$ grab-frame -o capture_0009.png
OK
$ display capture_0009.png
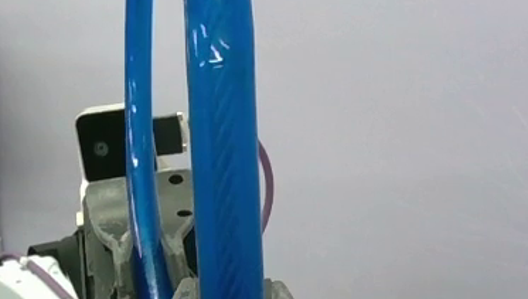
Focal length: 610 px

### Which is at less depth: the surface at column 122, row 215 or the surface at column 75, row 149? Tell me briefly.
The surface at column 122, row 215, it seems.

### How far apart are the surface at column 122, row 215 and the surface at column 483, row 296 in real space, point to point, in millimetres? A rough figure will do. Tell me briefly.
About 597 mm apart.

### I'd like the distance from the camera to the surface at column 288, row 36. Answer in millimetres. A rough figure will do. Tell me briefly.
Estimated at 755 mm.

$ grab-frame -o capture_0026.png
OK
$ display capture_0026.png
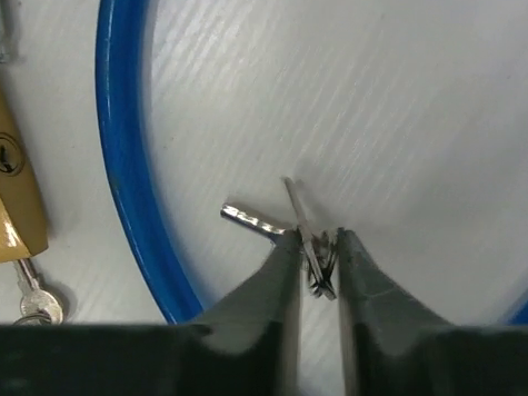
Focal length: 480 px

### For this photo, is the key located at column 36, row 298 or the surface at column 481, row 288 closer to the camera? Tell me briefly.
The surface at column 481, row 288 is nearer.

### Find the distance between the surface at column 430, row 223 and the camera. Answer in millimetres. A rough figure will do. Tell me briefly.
It's roughly 153 mm from the lens.

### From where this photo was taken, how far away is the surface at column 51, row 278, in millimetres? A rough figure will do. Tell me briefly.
Around 192 mm.

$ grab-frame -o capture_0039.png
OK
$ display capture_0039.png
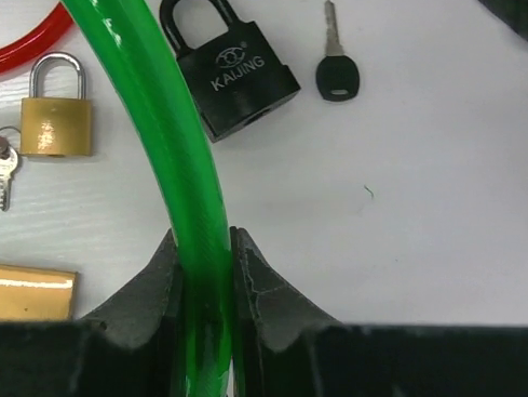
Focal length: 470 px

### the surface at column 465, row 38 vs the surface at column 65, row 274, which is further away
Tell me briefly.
The surface at column 465, row 38 is farther.

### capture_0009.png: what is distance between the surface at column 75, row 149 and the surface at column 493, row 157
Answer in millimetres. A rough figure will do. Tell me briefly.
I'd say 518 mm.

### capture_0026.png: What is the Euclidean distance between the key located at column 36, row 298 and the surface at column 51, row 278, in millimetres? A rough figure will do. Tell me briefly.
Roughly 10 mm in a straight line.

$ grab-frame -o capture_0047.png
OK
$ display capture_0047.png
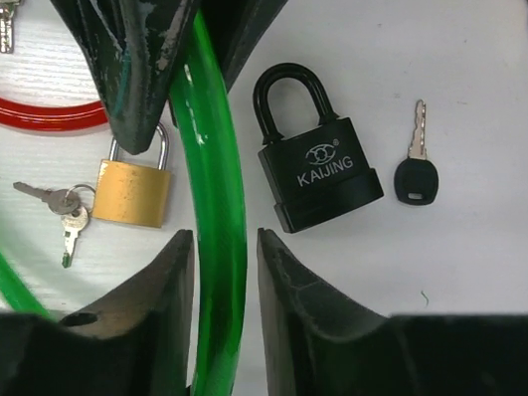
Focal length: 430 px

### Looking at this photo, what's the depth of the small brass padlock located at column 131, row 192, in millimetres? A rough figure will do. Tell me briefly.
It's roughly 218 mm from the lens.

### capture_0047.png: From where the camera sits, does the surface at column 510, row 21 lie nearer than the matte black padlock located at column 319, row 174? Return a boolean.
False

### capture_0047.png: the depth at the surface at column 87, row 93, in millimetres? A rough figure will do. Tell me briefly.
I'd say 222 mm.

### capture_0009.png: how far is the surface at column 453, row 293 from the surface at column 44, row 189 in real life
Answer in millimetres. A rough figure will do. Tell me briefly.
Straight line: 544 mm.

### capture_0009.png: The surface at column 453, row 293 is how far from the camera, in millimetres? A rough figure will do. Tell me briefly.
It's about 763 mm away.

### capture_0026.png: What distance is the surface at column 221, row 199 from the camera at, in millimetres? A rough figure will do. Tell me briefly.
It's about 168 mm away.

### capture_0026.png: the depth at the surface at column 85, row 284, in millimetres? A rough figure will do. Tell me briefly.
It's 189 mm away.

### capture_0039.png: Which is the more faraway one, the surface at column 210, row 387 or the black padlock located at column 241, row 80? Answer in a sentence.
The farther one is the black padlock located at column 241, row 80.

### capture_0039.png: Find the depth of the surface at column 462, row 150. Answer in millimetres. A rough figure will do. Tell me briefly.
Somewhere near 311 mm.

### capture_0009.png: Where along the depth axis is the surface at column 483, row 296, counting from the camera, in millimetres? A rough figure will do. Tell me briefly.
Somewhere near 759 mm.

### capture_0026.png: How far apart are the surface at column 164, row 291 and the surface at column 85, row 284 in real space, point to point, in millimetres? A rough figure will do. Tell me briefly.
37 mm or so.

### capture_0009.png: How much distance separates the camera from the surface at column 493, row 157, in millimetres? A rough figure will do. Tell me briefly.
Looks like 744 mm.

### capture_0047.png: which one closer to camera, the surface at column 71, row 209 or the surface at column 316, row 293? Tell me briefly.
the surface at column 316, row 293

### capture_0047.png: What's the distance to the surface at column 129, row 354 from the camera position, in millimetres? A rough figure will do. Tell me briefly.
The surface at column 129, row 354 sits about 52 mm away.

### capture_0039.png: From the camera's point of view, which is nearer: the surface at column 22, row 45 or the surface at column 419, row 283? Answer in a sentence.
The surface at column 22, row 45 is closer to the camera.

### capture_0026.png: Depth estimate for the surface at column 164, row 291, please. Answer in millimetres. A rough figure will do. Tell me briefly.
That's 170 mm.

